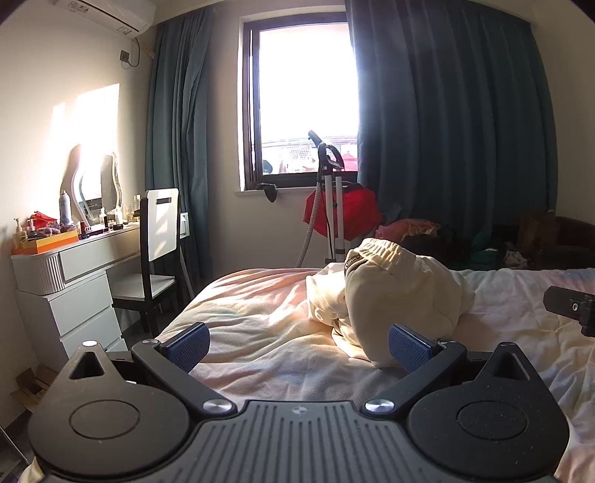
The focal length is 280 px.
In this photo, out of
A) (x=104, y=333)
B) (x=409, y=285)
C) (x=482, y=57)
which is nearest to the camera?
(x=409, y=285)

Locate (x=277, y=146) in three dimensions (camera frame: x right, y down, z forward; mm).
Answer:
(-175, -820, 1927)

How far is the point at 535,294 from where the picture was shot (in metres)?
0.544

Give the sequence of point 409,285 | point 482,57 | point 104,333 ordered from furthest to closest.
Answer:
point 482,57 → point 104,333 → point 409,285

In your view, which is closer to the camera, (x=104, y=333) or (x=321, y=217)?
(x=104, y=333)

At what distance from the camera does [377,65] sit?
1.452 meters

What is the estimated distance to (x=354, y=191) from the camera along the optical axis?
1.444m

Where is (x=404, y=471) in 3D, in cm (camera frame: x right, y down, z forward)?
(2.0, 4.1, 3.9)

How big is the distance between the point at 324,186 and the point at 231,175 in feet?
2.836

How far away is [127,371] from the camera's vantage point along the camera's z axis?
0.257ft

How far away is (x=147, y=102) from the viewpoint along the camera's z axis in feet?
5.552

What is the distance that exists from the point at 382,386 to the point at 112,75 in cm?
222.0

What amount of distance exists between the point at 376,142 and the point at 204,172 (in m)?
1.181

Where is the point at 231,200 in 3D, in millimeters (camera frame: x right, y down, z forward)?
(-505, -414, 1914)

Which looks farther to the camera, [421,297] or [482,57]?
[482,57]

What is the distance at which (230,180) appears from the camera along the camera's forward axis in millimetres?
1885

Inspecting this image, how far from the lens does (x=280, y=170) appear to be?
1.970 metres

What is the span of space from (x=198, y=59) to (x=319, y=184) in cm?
144.8

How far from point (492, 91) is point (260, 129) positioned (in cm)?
176.5

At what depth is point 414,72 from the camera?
1.432 m

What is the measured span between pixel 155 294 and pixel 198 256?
2.188 feet

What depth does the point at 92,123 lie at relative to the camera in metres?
1.198

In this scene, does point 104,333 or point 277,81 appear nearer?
point 104,333
